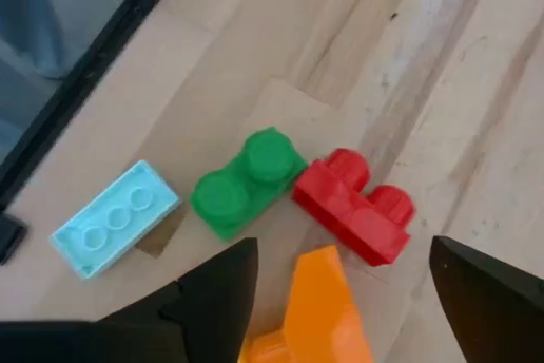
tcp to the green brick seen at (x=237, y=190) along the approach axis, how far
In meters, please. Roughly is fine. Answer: 0.06 meters
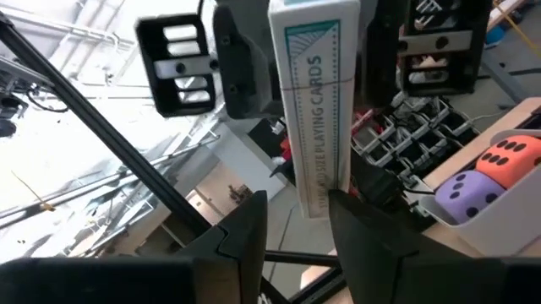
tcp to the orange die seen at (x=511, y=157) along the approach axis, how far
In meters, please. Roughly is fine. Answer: 0.28 meters
